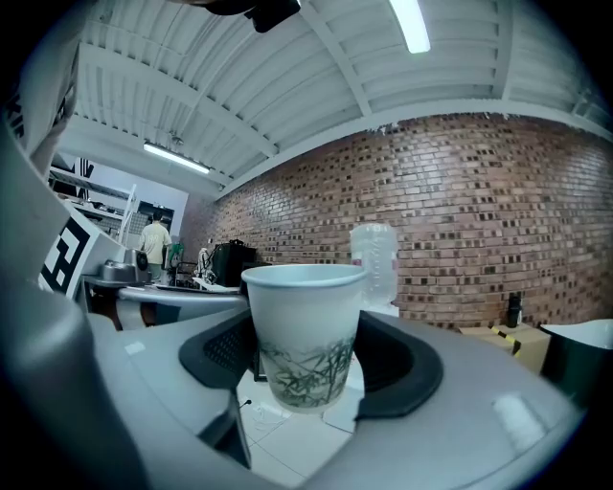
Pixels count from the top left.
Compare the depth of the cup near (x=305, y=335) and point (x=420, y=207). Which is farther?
Measured from the camera, the farther of the cup near (x=305, y=335) and point (x=420, y=207) is point (x=420, y=207).
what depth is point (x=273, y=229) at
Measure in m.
Looking through the camera, point (x=273, y=229) is about 1.70 m away.
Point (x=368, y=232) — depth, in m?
The photo places point (x=368, y=232) at a depth of 0.71 m.
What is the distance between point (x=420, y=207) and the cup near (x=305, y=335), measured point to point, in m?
Measured point to point, point (x=420, y=207) and the cup near (x=305, y=335) are 1.17 m apart.
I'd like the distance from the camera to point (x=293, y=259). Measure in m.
The photo places point (x=293, y=259) at a depth of 1.44 m.
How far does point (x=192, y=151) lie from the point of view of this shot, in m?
The distance from the camera to point (x=192, y=151) is 2.04 m.
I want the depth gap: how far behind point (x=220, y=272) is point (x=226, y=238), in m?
With point (x=220, y=272) set to zero depth, point (x=226, y=238) sits at 0.96 m.
